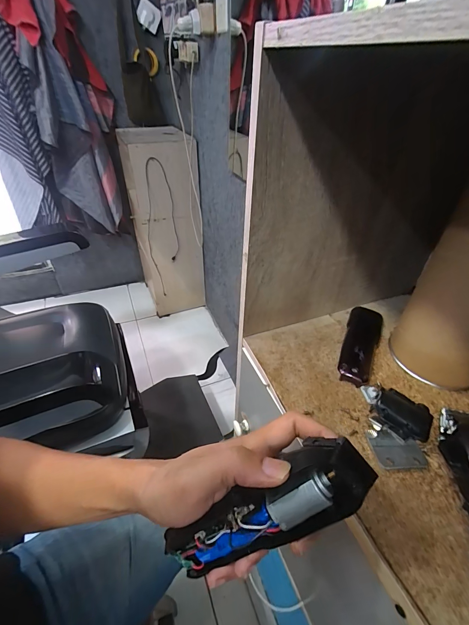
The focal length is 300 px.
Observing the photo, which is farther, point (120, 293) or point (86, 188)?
point (120, 293)

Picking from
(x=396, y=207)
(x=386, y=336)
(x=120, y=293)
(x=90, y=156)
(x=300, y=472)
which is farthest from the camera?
(x=120, y=293)

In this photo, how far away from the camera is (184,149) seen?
126.1 cm

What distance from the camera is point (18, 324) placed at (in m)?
0.83

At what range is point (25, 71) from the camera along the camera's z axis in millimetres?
1108

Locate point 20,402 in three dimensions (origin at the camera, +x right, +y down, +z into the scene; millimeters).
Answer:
(-299, 125, 415)

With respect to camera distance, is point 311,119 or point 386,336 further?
point 386,336

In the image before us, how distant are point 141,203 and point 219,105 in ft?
2.15

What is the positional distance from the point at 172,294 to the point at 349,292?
1.40 metres

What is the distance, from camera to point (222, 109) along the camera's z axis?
3.333 feet

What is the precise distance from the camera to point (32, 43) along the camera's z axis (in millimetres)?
1054

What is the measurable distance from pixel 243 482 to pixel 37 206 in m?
1.67

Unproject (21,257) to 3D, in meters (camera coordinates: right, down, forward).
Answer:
(-0.584, -0.151, 0.814)

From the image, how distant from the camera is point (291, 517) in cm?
19.2

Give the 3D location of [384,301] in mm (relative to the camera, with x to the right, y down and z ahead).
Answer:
(226, -17, 457)

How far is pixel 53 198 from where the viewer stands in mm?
1422

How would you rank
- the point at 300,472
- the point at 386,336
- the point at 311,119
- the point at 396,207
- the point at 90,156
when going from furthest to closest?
the point at 90,156 > the point at 386,336 > the point at 396,207 > the point at 311,119 > the point at 300,472

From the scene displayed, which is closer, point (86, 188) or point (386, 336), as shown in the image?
point (386, 336)

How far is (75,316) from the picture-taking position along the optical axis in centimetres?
86.3

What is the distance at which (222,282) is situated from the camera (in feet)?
4.73

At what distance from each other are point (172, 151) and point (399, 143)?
1.17 metres

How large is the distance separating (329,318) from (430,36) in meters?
0.34

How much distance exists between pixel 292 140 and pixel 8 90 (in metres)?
1.46
